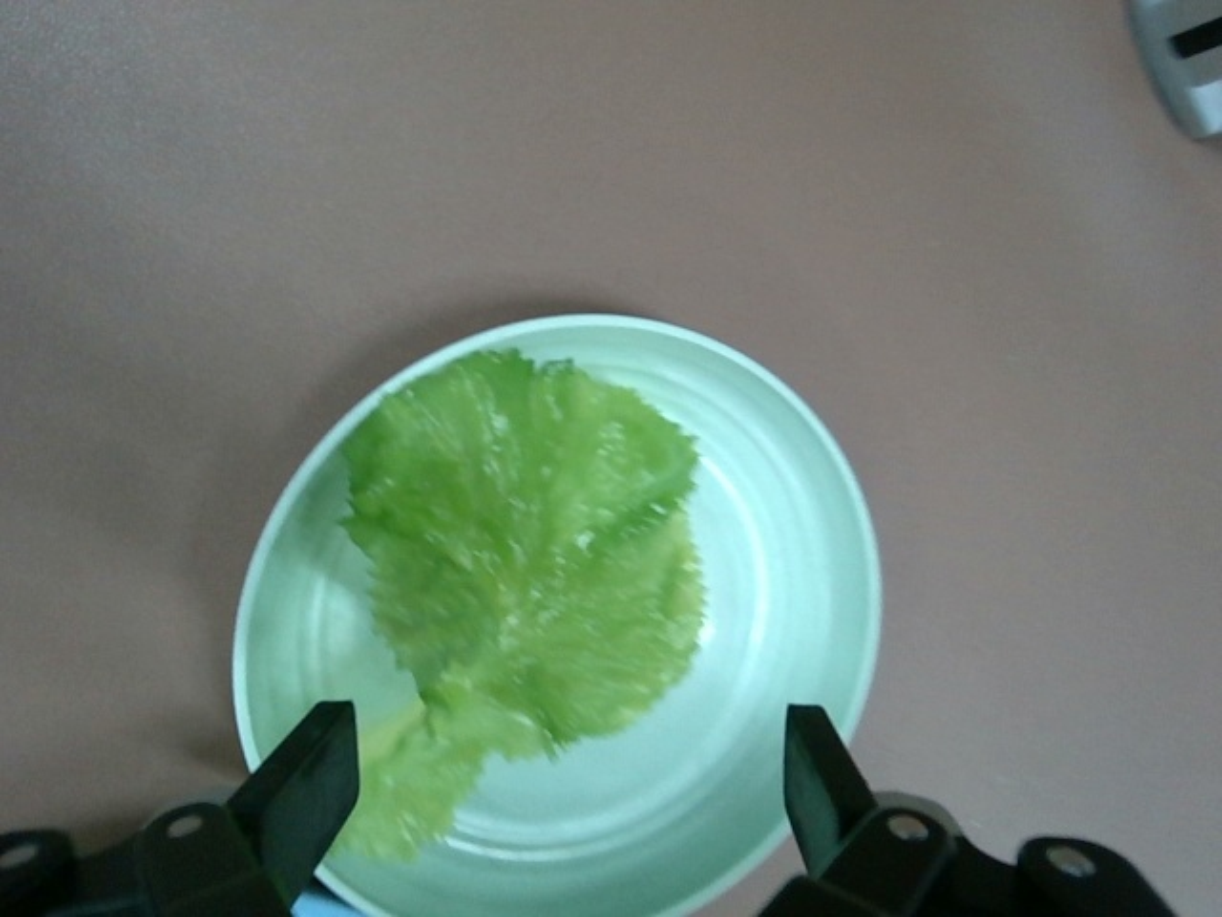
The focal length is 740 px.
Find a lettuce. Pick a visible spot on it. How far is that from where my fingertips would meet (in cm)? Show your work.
Where the fingertips would meet: pixel (570, 746), depth ≈ 16.4 cm
Lettuce: pixel (520, 488), depth ≈ 21.7 cm
Forward = object depth - fingertip depth = 21.7 - 16.4 = 5.3 cm
Right of the fingertips ≈ -1.8 cm
Down from the fingertips ≈ -5.6 cm
Straight-line distance = √(forward² + right² + down²) = √(5.3² + (-1.8)² + (-5.6)²) = 7.9 cm
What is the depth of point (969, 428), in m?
0.285
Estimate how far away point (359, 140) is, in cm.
20.7
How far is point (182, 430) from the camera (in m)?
0.203
